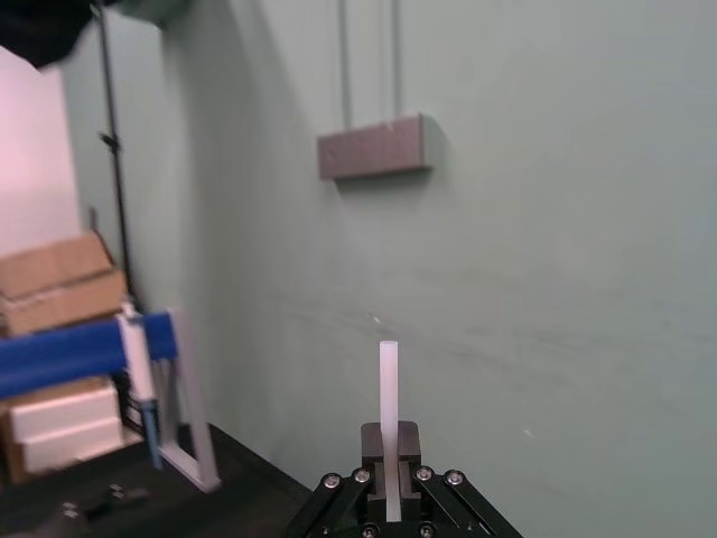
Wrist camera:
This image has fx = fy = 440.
What's the spatial distance between point x=82, y=117 and point x=118, y=48?
A) 0.60 m
B) 0.32 m
A
what is distance between point x=81, y=109 and point x=258, y=442
A) 1.83 m
B) 1.26 m
A
Which object lies further away from the lens, point x=76, y=426 or point x=258, y=442?
A) point x=258, y=442
B) point x=76, y=426
B
I want the one farther from the camera, point x=81, y=109 or point x=118, y=48.
A) point x=118, y=48
B) point x=81, y=109
B
Tell me which of point x=19, y=239 and point x=399, y=210 sits nearer to the lens.
A) point x=19, y=239
B) point x=399, y=210
B
Point x=82, y=117 is less than 5 m from camera, true?
A) Yes
B) No
A
How distant is point x=76, y=426 from point x=19, y=239?
A) 1.14 m
B) 2.38 m
A
